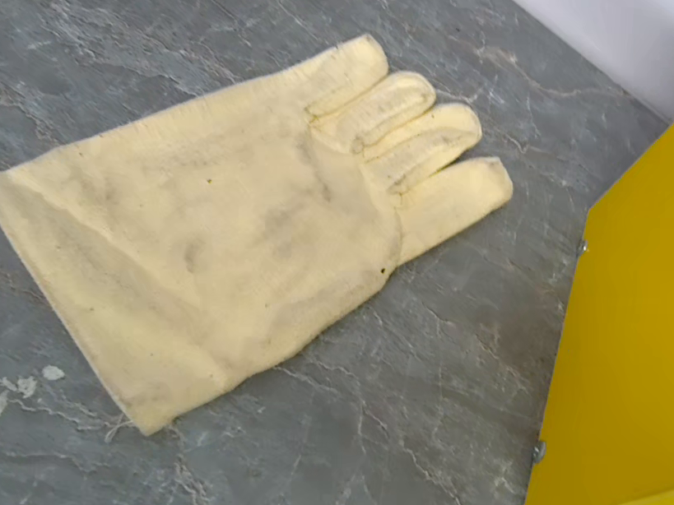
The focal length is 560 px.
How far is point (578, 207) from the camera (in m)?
0.36
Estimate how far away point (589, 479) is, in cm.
22.0
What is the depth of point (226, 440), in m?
0.23
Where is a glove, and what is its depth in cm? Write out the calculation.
Location: (232, 224)
Edge pixels: (54, 310), (437, 99)
Apparent size = sqrt((437 - 54)**2 + (310 - 99)**2) = 437 px
Actual size ~ 22.9 cm
Depth = focal length * actual size / apparent size = 560 * 22.9 / 437 = 29.3 cm
